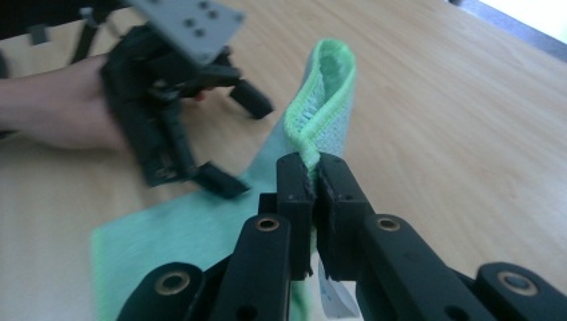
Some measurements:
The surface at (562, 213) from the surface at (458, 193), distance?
7.9 cm.
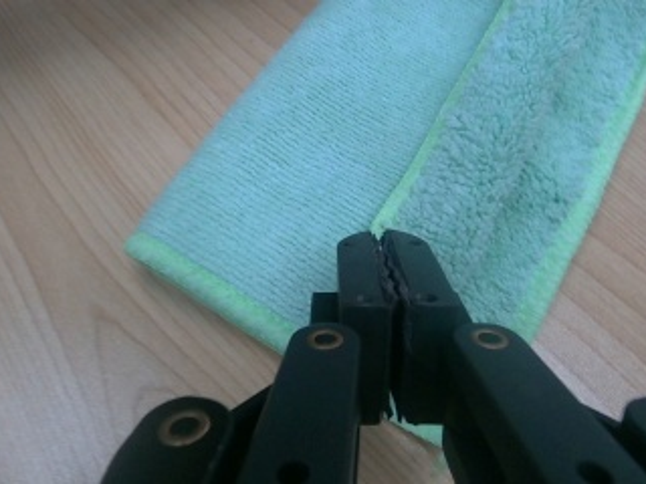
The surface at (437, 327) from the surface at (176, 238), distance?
9.4 cm.
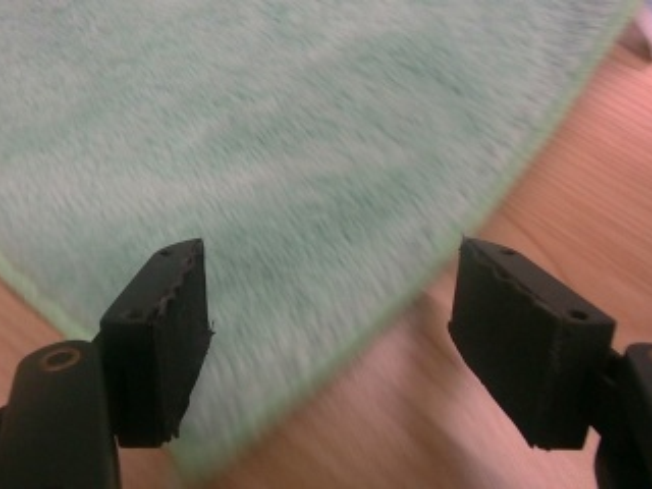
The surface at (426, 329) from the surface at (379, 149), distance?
5.7 cm.
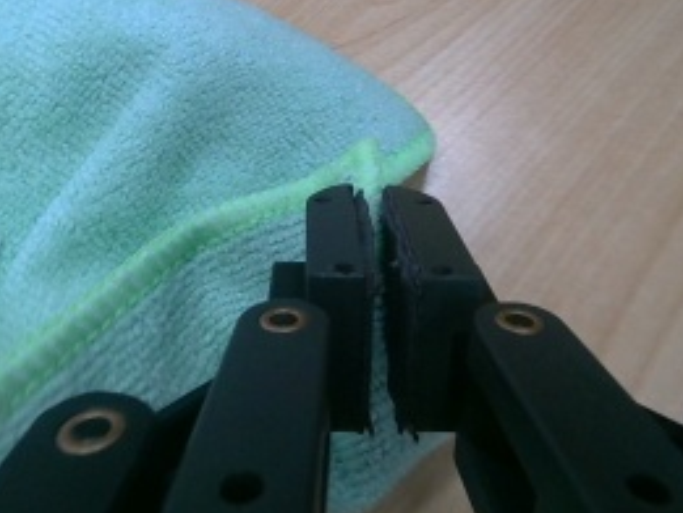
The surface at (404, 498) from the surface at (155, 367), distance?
5.3 cm.
